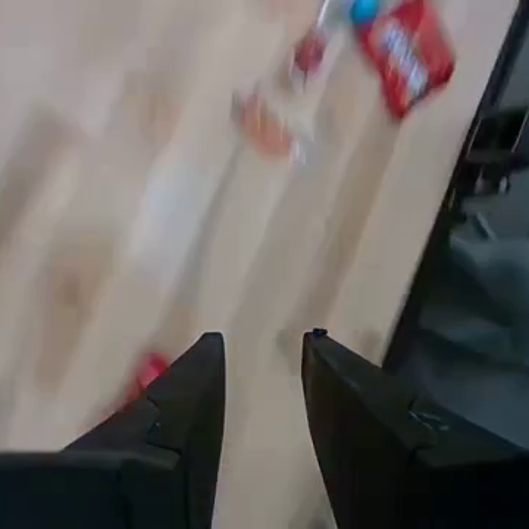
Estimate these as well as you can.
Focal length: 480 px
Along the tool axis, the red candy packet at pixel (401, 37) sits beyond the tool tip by 12.1 inches.
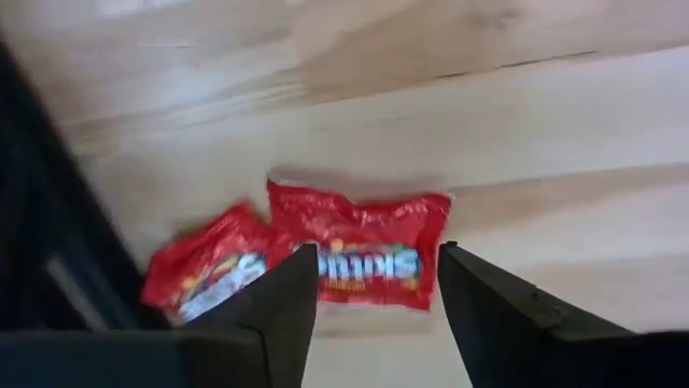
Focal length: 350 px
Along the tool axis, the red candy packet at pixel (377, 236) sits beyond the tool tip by 1.6 inches.
